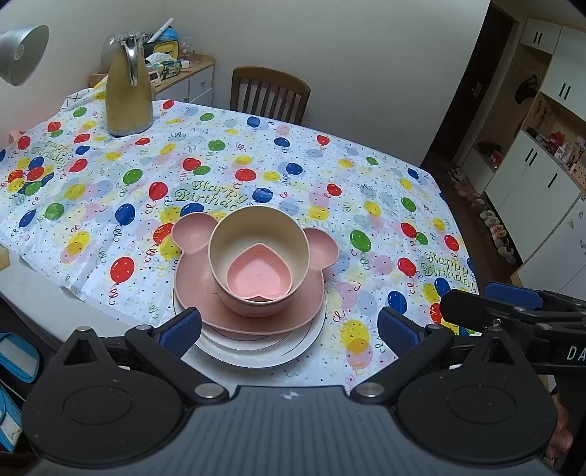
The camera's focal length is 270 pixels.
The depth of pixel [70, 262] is 343mm.
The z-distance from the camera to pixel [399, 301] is 434mm.
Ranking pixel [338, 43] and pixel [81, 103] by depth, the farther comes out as pixel [338, 43].
